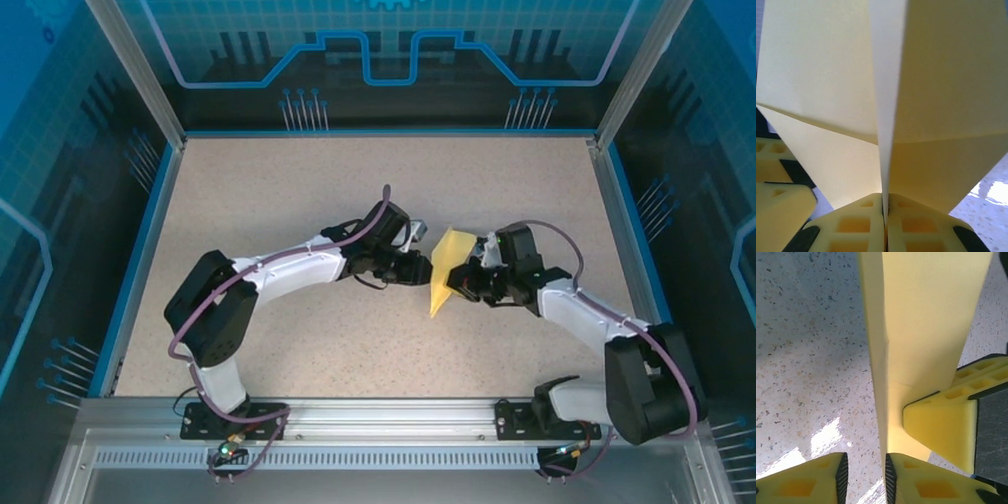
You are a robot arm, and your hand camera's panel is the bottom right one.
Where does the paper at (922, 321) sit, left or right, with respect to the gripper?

right

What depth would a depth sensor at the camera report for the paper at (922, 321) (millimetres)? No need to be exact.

104

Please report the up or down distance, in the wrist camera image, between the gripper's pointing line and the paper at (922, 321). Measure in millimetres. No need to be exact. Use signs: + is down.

-49

